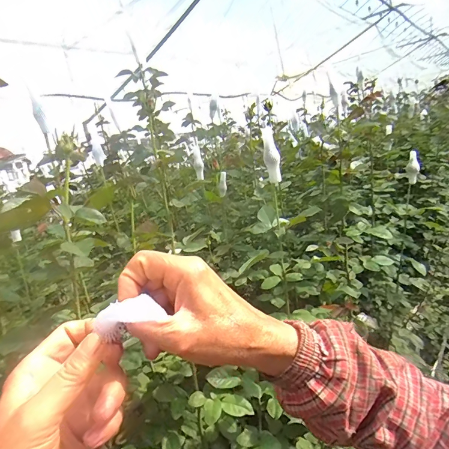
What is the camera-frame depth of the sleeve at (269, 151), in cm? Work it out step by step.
Edges: (269, 125), (274, 183)
True span across the view ~ 10.8 cm
Apparent span = sqrt((274 - 269)**2 + (183 - 125)**2) = 58 px
Focal length ~ 340 px
Depth = focal length * true span / apparent span = 340 * 10.8 / 58 = 63.3 cm
